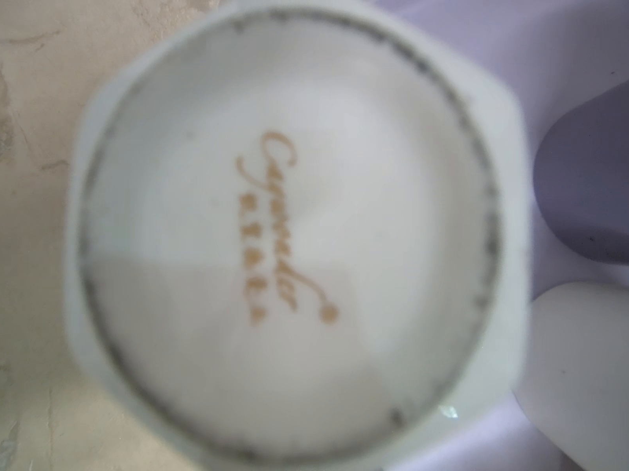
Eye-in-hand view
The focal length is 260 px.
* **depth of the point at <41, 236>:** 157 mm
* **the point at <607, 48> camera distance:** 155 mm
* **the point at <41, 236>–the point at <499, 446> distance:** 289 mm
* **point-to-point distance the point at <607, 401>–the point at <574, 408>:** 15 mm
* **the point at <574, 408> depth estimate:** 114 mm
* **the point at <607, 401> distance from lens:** 102 mm
